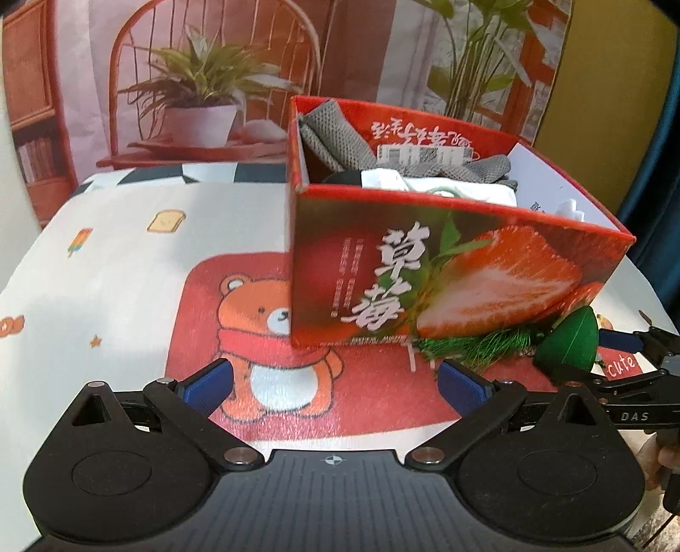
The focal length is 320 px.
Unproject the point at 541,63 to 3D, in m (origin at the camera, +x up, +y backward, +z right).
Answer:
(0.452, -0.439, 0.423)

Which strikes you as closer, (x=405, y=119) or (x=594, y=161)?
(x=405, y=119)

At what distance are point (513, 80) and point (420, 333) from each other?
589mm

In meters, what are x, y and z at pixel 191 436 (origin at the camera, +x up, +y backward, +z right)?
(-0.036, -0.062, -0.034)

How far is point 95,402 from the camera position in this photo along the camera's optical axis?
7.1 centimetres

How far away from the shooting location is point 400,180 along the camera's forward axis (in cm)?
23.2

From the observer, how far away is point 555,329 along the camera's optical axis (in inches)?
8.93

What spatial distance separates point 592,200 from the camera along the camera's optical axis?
0.767 feet

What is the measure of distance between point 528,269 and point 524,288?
0.065 feet

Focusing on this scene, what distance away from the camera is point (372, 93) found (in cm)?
49.9

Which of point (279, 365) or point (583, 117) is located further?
point (583, 117)

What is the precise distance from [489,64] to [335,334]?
59.3cm

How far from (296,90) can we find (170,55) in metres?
0.240

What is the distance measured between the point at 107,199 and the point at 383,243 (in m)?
0.383

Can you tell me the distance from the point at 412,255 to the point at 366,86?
0.460m

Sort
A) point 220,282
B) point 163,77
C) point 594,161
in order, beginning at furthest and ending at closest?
1. point 594,161
2. point 163,77
3. point 220,282

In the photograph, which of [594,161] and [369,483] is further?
[594,161]

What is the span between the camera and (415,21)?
39.9 cm

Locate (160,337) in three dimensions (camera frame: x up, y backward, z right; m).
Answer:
(-0.042, -0.205, -0.130)

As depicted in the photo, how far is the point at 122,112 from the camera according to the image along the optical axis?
428 millimetres

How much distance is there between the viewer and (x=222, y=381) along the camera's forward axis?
119mm

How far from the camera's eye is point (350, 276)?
0.576ft

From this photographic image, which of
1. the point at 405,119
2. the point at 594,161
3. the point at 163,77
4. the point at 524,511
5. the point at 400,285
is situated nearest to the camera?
the point at 524,511
